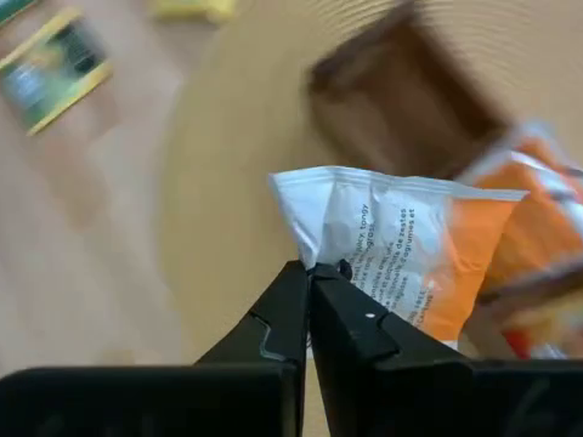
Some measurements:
Operator: Is the separation between the white-and-orange tea packet at (400,260) and the camera under 0.07 m?
Robot: No
Operator: How far does the surface at (134,17) lie from the point of view of this shot, in metres?
Robot: 0.290 m
Operator: In this picture, how far from the camera is the surface at (581,157), in metres?
Robot: 0.254 m
